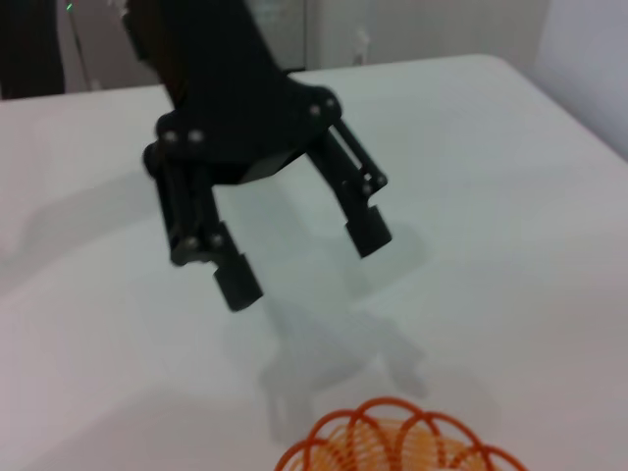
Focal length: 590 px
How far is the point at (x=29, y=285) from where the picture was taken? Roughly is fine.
42 cm
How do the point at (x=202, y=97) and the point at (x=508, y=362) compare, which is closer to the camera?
the point at (x=202, y=97)
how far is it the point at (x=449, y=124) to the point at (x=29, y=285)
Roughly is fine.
42 cm
